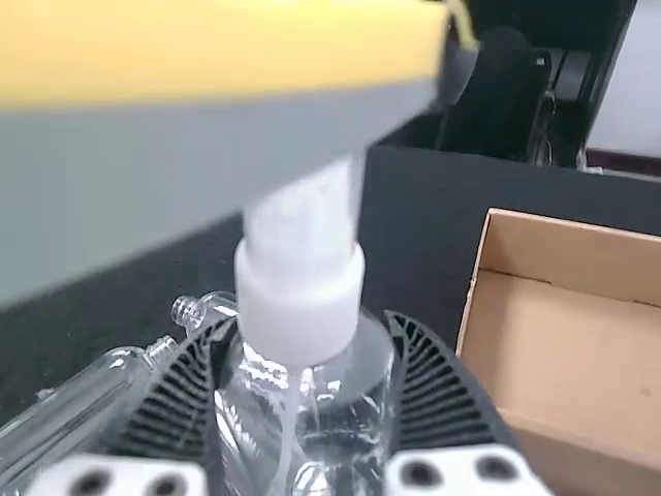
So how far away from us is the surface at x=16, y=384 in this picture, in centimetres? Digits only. 28.3
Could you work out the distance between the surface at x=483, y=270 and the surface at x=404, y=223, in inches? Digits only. 2.9
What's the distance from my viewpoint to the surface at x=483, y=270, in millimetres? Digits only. 323
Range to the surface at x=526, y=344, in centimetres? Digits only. 27.8
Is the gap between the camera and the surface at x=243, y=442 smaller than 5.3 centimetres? no
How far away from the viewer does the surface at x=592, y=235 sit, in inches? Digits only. 11.0
